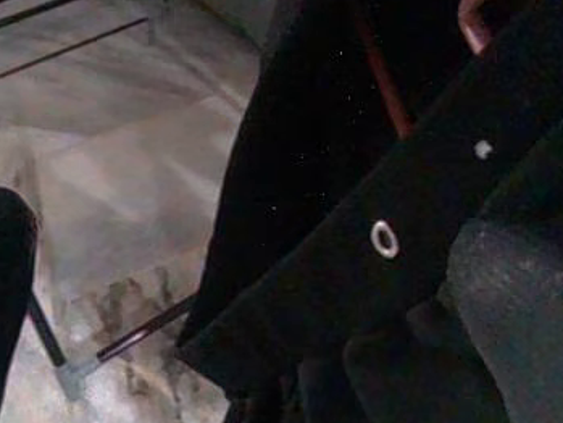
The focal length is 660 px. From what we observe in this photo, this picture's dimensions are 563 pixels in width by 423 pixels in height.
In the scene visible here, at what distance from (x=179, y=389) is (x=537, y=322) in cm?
77.9

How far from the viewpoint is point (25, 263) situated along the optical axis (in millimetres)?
91

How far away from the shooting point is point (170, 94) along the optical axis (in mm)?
1109

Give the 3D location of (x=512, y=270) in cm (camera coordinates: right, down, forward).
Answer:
(3.0, 0.8, 9.0)

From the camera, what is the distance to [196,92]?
3.672 ft

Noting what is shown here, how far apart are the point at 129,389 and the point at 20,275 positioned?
2.516 ft

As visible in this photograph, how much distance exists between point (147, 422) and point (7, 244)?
2.491 feet

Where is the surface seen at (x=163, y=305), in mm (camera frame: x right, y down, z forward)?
(-158, 126, 878)

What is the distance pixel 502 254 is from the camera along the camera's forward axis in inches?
3.64

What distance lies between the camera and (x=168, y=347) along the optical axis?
846 millimetres

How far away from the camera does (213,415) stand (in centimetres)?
80.7

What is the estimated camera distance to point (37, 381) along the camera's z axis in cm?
79.8

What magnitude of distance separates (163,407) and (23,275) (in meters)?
0.76

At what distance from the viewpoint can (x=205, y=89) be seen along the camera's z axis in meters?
1.13

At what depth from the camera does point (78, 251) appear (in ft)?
2.98

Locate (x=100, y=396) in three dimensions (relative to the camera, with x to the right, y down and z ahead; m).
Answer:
(-0.222, 0.227, 0.799)
